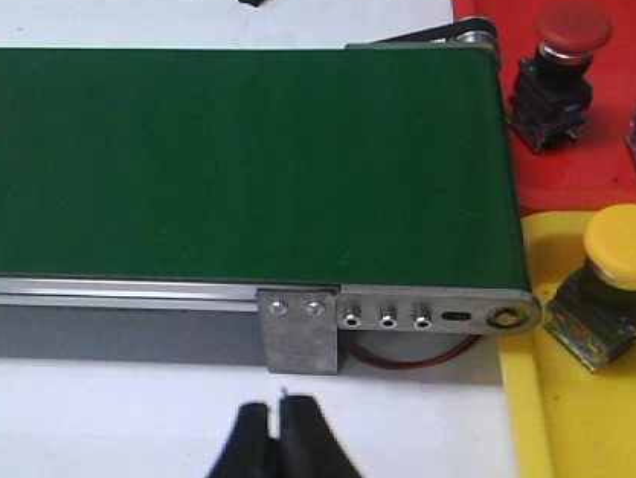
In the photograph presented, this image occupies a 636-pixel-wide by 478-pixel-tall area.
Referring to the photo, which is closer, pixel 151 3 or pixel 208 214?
pixel 208 214

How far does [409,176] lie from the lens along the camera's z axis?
340 mm

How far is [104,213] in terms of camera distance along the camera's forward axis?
1.081 feet

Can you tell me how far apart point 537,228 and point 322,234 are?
0.379 feet

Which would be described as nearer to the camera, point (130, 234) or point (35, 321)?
point (130, 234)

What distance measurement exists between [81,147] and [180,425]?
0.140 meters

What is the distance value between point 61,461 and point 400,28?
0.349 metres

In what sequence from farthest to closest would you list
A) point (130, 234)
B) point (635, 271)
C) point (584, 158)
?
point (584, 158), point (130, 234), point (635, 271)

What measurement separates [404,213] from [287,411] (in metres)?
0.227

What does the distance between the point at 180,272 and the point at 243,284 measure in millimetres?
27

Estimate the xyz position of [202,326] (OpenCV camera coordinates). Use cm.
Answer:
(-5.9, 4.4, 37.7)

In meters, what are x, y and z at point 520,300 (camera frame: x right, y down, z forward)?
(0.079, 0.024, 0.300)

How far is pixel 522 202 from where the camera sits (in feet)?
1.256

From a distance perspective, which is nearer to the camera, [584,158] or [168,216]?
[168,216]

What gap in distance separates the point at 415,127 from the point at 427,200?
4.5 centimetres

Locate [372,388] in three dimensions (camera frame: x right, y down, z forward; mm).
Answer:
(26, 70, 355)

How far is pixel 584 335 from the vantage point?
1.123ft

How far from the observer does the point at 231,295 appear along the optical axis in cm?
30.9

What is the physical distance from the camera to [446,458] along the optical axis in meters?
0.334

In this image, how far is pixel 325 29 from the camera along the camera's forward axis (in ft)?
1.702

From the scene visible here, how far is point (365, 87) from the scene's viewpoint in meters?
0.376

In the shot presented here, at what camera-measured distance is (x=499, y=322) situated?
1.019 ft

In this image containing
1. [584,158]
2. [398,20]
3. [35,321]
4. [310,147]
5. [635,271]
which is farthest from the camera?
[398,20]
